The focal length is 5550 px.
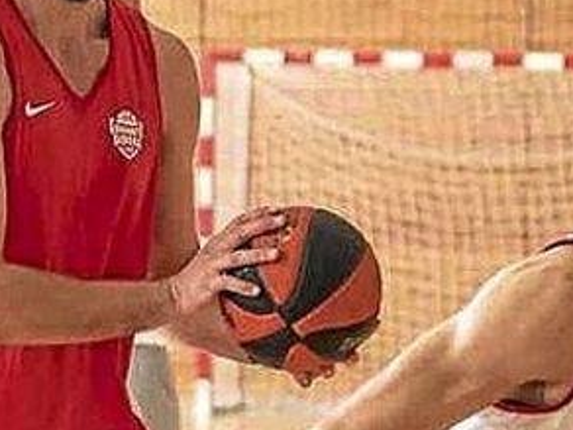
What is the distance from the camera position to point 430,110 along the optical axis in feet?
79.0

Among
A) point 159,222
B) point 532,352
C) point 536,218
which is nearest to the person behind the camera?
point 532,352

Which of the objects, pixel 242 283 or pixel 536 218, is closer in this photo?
pixel 242 283

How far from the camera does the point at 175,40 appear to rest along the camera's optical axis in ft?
27.7

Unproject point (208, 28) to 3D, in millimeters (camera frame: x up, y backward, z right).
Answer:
(824, -24547, -342)

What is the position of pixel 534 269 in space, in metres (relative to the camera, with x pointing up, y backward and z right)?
(-0.07, -7.04, 0.32)

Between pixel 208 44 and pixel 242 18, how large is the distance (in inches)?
7.3

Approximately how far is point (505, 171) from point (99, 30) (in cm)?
1603

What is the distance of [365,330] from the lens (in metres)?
8.17

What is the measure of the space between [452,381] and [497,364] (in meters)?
0.06

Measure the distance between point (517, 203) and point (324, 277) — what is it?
16.3 metres

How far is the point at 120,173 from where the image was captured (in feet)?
26.3

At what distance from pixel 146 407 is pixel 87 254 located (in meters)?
5.75

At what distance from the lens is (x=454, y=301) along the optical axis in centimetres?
2432

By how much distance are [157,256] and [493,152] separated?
51.6 ft

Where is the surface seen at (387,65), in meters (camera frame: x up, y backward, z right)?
(0.63, -23.29, 0.42)

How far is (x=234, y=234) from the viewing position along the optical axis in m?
7.84

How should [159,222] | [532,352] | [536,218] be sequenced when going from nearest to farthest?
1. [532,352]
2. [159,222]
3. [536,218]

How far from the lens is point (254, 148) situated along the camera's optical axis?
24179 millimetres

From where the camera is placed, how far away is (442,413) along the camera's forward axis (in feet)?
22.3

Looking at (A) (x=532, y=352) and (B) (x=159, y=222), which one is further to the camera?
(B) (x=159, y=222)

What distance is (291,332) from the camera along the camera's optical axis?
7.89 metres
